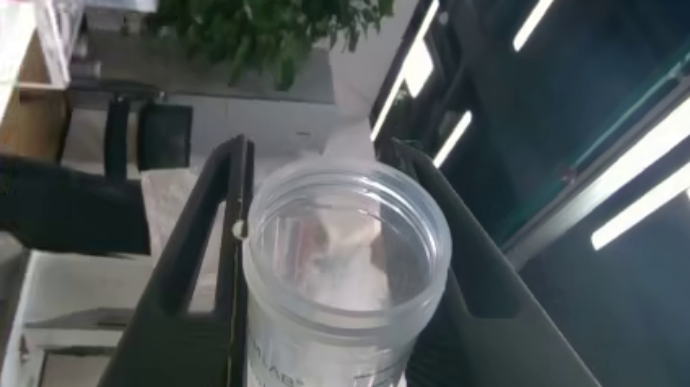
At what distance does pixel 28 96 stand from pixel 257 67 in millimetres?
1312

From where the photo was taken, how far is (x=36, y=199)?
1.289 metres

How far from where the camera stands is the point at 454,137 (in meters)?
4.825

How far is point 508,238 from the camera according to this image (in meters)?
4.042

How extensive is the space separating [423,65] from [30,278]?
3934 mm

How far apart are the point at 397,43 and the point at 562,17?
107.9cm

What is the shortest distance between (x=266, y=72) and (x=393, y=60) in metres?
1.182

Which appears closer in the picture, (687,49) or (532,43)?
(687,49)

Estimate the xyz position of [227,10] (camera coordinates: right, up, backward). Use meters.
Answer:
(-0.623, 0.964, -2.700)

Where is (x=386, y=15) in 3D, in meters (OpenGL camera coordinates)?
(0.241, 1.077, -3.219)

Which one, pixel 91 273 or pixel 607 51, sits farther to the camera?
pixel 607 51

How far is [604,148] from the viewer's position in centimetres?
310.4

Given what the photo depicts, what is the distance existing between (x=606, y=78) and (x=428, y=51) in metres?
1.742

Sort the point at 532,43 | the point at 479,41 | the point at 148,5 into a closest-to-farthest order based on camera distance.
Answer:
the point at 148,5, the point at 532,43, the point at 479,41

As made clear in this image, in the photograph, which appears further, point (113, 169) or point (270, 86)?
point (270, 86)

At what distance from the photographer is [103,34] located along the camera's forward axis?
323.1 centimetres

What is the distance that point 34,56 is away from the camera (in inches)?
97.18

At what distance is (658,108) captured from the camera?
270.7cm

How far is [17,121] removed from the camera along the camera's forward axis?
2.257 m

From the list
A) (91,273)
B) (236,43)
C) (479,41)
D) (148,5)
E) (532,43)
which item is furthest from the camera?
(479,41)

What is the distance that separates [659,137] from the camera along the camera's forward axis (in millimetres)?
2704

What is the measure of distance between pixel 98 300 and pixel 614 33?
312.7 cm

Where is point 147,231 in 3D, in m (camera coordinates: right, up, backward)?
(-0.535, -0.104, -1.374)
